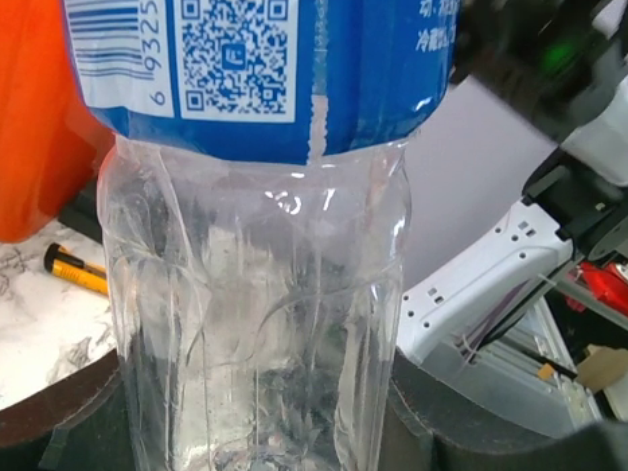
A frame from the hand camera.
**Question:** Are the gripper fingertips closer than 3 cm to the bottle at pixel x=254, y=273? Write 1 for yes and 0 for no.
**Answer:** 0

